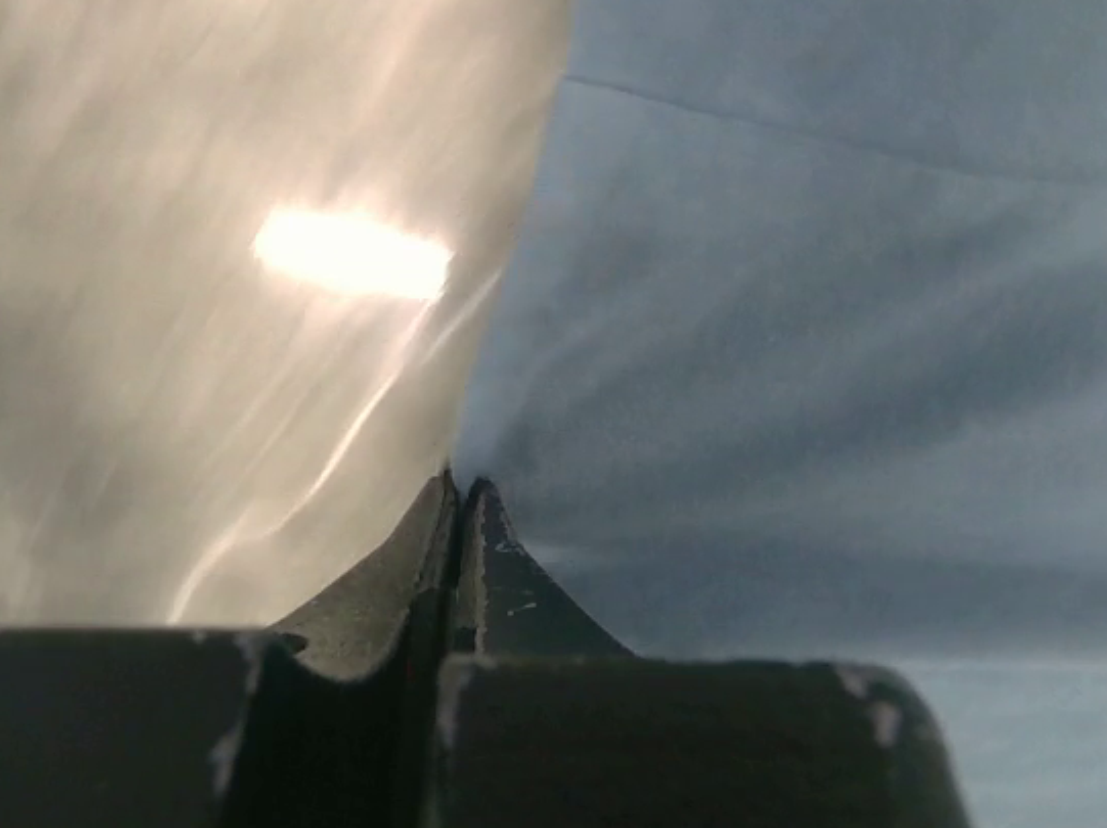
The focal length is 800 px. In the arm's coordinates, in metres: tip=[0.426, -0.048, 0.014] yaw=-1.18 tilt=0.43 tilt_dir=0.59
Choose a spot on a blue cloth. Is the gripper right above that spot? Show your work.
Blue cloth: at (813, 397)
Spot straight below the gripper: (470, 482)
Gap right in the image ≈ 0.060 m
Gap up in the image ≈ 0.022 m
Image right, in the arm's axes = (cos(yaw), sin(yaw)) = (cos(-1.18), sin(-1.18)) = (0.381, -0.925)
Image up, in the arm's axes = (-sin(yaw), cos(yaw)) = (0.925, 0.381)
Move = gap right * image right + gap up * image up = 0.060 * (0.381, -0.925) + 0.022 * (0.925, 0.381) = (0.043, -0.047) m
New position = tip + move = (0.426, -0.048) + (0.043, -0.047) = (0.469, -0.095) m
Distance to move = sqrt(0.043^2 + (-0.047)^2) = 0.064 m
Lined up (within 0.02 m)? 0.064 >= 0.02, so no
